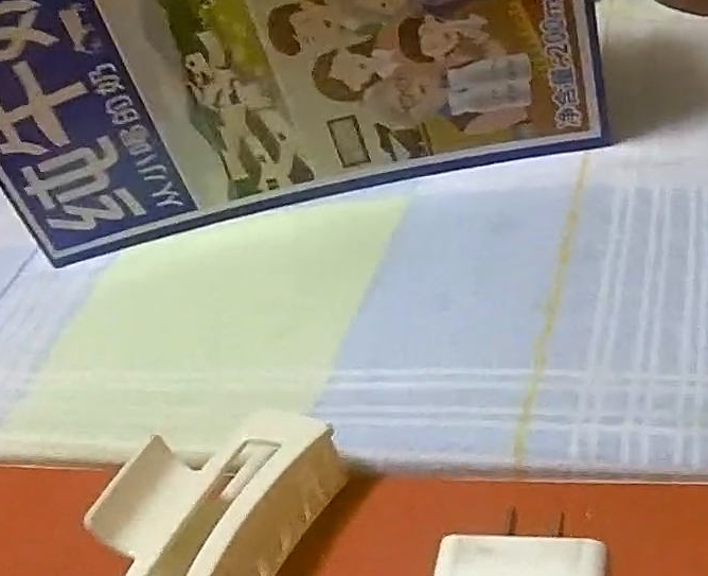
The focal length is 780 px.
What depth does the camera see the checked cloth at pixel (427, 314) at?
27.7 cm
